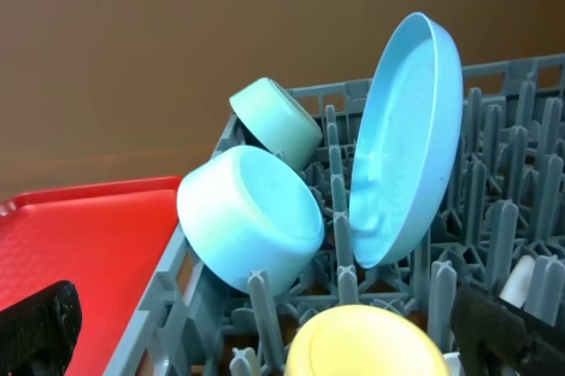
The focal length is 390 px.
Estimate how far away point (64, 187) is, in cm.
59.4
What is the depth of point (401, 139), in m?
0.324
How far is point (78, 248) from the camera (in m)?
0.437
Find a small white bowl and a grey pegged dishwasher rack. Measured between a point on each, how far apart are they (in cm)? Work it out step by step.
Small white bowl: pixel (247, 206), depth ≈ 25.1 cm
Grey pegged dishwasher rack: pixel (549, 199), depth ≈ 29.9 cm
Offset in the image plane ≈ 23.1 cm
Depth offset = 29.9 - 25.1 = 4.8 cm
Total distance = √(offset in the image plane² + depth offset²) = √(23.1² + 4.8²) = 23.6 cm
